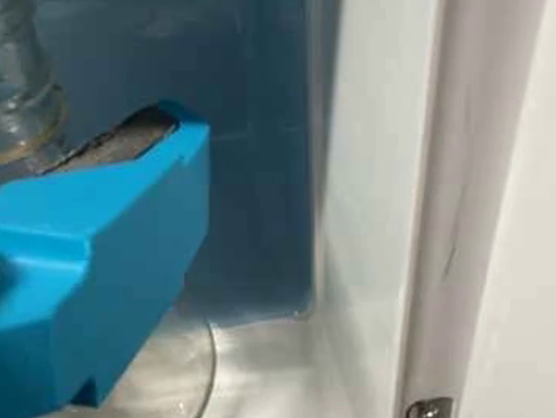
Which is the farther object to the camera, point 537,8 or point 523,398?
point 523,398

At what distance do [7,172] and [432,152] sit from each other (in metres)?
0.086

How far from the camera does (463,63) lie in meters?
0.110

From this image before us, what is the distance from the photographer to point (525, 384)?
0.423 ft

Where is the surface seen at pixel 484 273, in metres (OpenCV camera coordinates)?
(0.041, 0.013, 0.132)

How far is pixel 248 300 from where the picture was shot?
0.261 m

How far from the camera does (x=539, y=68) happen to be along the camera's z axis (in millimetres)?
102

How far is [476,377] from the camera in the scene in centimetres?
14.3

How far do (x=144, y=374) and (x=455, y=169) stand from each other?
0.152 metres

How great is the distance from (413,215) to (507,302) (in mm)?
24

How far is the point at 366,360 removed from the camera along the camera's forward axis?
183mm

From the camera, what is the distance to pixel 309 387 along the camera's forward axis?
22.9cm

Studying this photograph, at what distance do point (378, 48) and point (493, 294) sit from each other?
5.3 cm

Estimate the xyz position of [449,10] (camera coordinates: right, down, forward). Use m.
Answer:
(0.026, -0.031, 0.105)

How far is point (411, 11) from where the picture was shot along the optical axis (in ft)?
0.376

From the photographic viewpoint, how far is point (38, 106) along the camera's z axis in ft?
0.478

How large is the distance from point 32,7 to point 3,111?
0.021m

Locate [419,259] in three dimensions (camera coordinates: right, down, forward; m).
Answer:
(0.029, 0.010, 0.137)

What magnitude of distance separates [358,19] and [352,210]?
0.051 m
